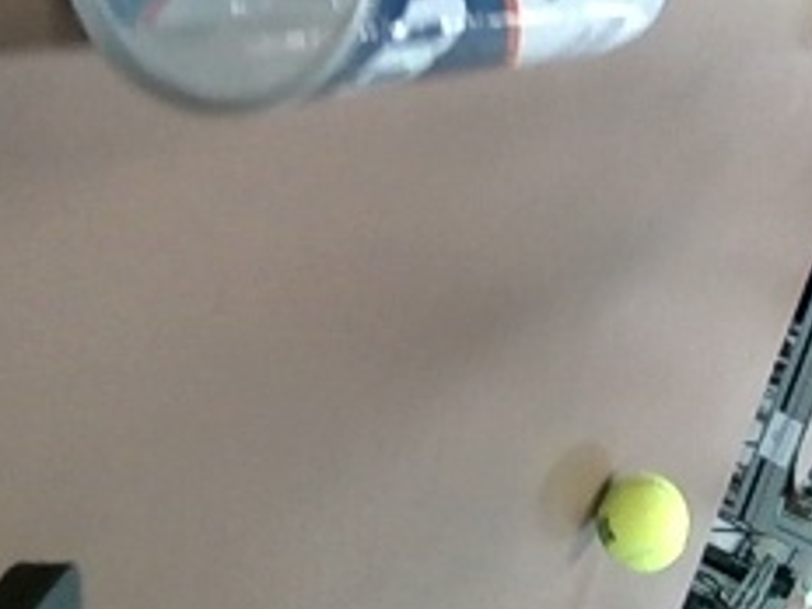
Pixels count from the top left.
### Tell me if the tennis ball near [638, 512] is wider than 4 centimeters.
yep

